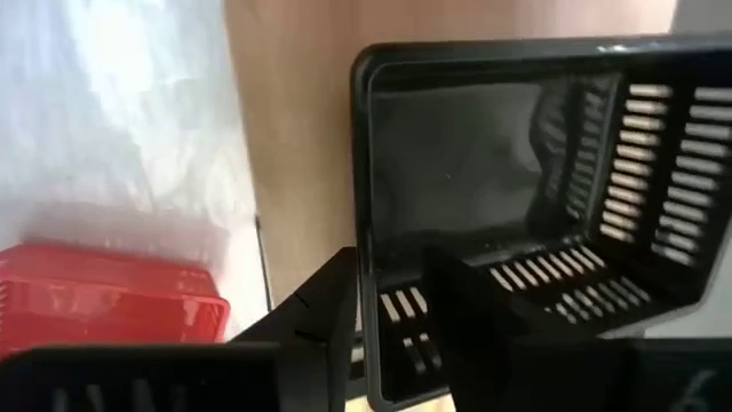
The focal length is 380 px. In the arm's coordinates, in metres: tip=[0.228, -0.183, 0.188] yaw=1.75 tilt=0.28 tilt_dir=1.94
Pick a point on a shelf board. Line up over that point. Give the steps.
Shelf board: pixel (296, 125)
Going straight down, the gripper lands at: (355, 213)
Error right in the image ≈ -0.023 m
Error up in the image ≈ 0.037 m
Image right, in the arm's axes = (cos(yaw), sin(yaw)) = (cos(1.75), sin(1.75)) = (-0.178, 0.984)
Image up, in the arm's axes = (-sin(yaw), cos(yaw)) = (-0.984, -0.178)
Move = error right · image right + error up · image up = -0.023 · (-0.178, 0.984) + 0.037 · (-0.984, -0.178) = (-0.032, -0.029) m
Goal = tip + move = (0.228, -0.183) + (-0.032, -0.029) = (0.196, -0.212) m
Length of the move = √((-0.032)² + (-0.029)²) = 0.043 m
Lined up already (within 0.02 m)? 0.043 ≥ 0.02, so no
